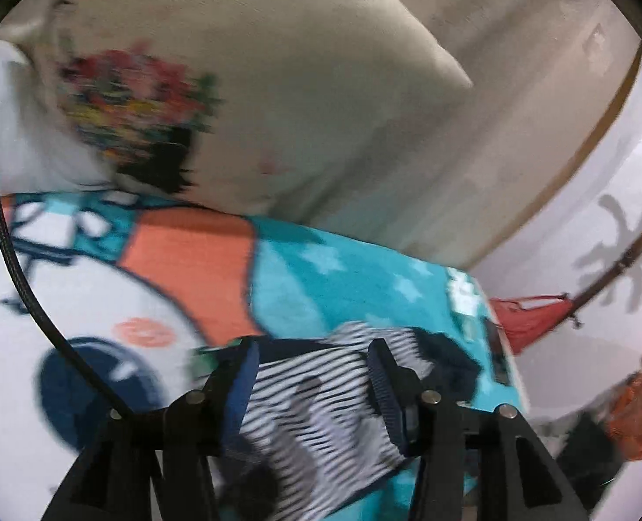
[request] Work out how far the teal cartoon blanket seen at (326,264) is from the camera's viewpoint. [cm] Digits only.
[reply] 33.8
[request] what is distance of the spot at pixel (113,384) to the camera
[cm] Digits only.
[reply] 13.4
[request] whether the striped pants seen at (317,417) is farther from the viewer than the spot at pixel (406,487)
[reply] No
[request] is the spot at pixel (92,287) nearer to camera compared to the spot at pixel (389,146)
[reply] Yes
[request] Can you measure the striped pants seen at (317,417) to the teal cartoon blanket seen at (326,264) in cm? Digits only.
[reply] 20.6
